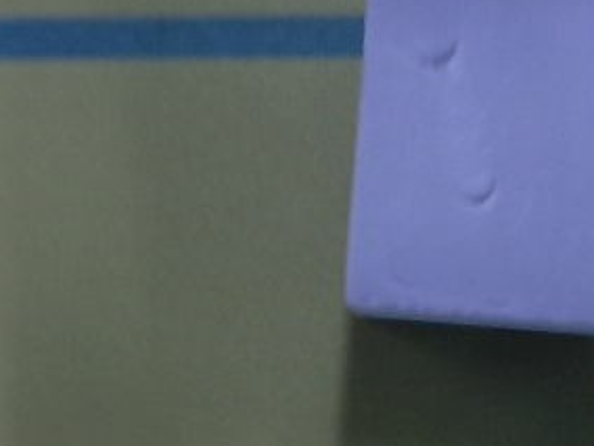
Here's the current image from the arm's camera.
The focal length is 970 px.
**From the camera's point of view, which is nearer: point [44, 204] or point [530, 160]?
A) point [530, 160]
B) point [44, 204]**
A) point [530, 160]

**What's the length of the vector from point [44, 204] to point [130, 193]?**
2.0 centimeters

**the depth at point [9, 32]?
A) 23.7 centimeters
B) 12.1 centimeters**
A) 23.7 centimeters

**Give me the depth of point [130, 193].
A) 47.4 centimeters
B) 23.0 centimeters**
B) 23.0 centimeters

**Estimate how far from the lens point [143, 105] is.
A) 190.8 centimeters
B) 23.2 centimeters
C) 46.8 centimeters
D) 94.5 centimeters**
B) 23.2 centimeters

